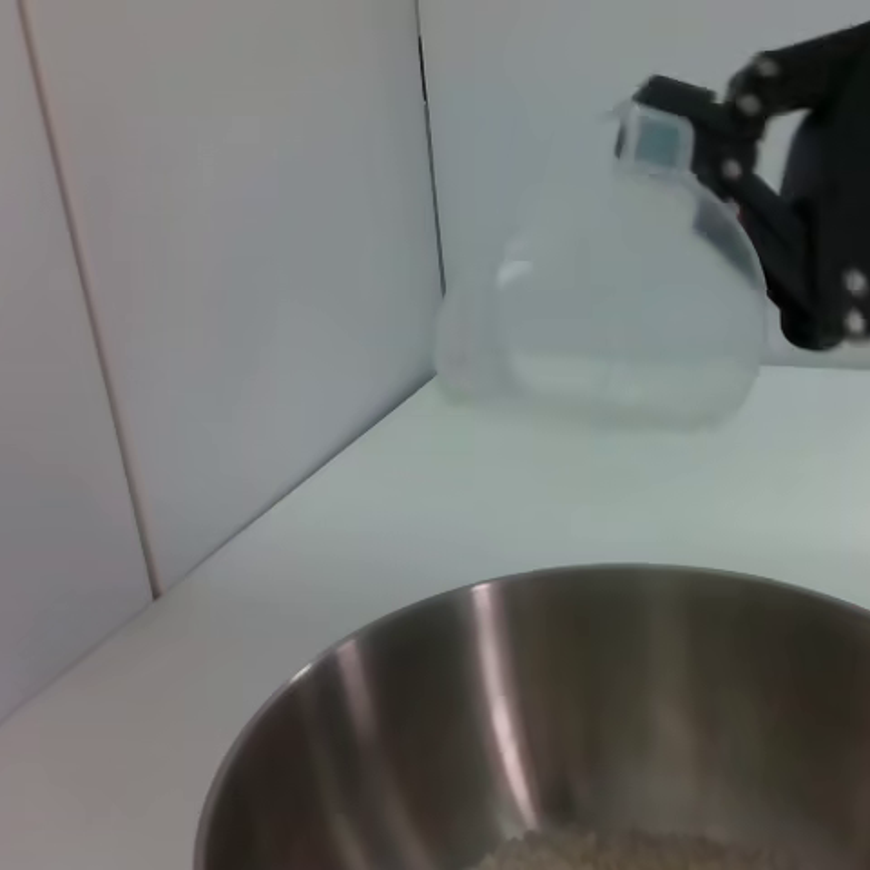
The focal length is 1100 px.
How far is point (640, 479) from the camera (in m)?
0.659
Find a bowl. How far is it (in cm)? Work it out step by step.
Pixel: (725, 707)
Edge pixels: (625, 566), (625, 831)
Span in the image = 831 − 566 = 265 px
Real span ≈ 9.1 cm
Distance = focal length × real span ÷ span in the image = 1100 × 9.1 ÷ 265 = 37.8 cm
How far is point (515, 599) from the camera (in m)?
0.390
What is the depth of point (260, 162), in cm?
63.8
